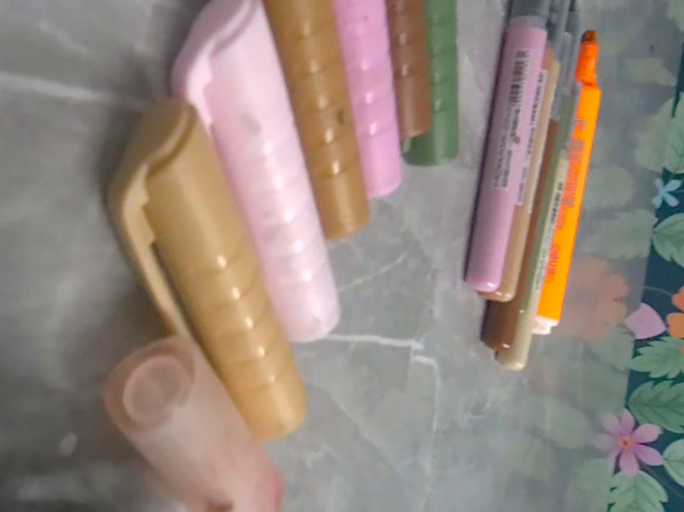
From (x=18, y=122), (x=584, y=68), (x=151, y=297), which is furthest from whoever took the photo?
(x=584, y=68)

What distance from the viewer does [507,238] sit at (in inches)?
8.75

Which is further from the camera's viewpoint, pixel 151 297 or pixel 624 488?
pixel 624 488

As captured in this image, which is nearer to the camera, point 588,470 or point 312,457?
point 312,457

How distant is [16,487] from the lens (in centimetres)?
7.6

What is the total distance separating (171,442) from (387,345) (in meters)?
0.098

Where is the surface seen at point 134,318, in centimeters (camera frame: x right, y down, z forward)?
(-3.1, 0.9, 9.1)

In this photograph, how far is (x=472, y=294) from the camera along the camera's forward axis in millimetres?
234

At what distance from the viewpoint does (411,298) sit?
0.186 m

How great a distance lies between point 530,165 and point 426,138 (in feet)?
0.293

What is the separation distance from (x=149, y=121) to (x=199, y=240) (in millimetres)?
17

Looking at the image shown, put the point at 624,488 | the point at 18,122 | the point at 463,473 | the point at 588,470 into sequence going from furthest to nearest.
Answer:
the point at 624,488 → the point at 588,470 → the point at 463,473 → the point at 18,122

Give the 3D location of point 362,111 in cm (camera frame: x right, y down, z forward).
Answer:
(0.3, -2.6, 12.3)

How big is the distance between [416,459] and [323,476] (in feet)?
0.198

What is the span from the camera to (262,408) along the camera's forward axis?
0.106 m

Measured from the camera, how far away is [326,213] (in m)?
0.117

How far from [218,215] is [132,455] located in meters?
0.038

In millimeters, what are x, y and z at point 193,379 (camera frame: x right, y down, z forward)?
(-21, 16, 84)

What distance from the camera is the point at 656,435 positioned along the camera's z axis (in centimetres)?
75.3

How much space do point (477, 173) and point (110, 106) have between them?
15.9 cm

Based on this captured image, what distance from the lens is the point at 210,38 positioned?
85 millimetres

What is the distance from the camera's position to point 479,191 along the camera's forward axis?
0.741 feet

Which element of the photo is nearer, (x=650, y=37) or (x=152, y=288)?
(x=152, y=288)
